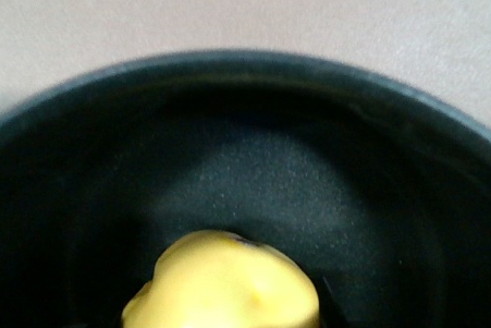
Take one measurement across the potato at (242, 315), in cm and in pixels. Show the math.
Actual span ≈ 6.0 cm
Edge pixels: (122, 315), (320, 315)
Apparent span = 320 - 122 = 198 px
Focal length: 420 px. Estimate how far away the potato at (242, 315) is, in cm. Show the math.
Depth = focal length * actual span / apparent span = 420 * 6.0 / 198 = 12.7 cm
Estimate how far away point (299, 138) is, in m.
0.160
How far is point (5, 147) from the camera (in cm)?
8.6
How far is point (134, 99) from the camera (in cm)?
10.5
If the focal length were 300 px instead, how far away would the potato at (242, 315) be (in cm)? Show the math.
Depth = focal length * actual span / apparent span = 300 * 6.0 / 198 = 9.1 cm
